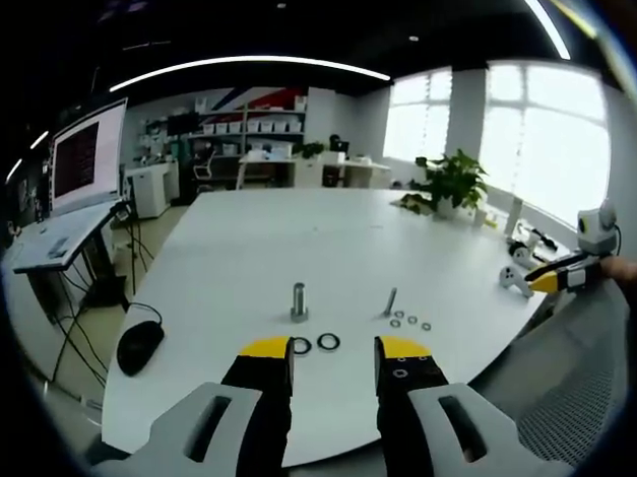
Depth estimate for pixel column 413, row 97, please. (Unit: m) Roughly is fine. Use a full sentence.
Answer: In camera coordinates, pixel column 413, row 97 has a depth of 3.1 m.
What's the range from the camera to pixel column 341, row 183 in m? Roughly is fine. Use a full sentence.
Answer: Pixel column 341, row 183 appears at a camera distance of 4.2 m.
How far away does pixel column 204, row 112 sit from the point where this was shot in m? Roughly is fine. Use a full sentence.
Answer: The camera is separated from pixel column 204, row 112 by 4.1 m.
